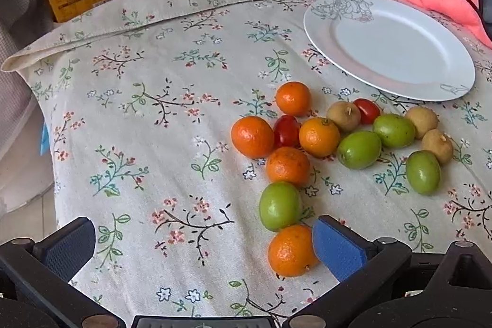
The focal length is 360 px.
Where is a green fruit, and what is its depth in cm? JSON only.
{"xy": [280, 203], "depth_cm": 21.9}
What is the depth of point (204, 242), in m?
0.23
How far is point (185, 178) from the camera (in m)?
0.27
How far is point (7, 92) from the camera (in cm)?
49.3
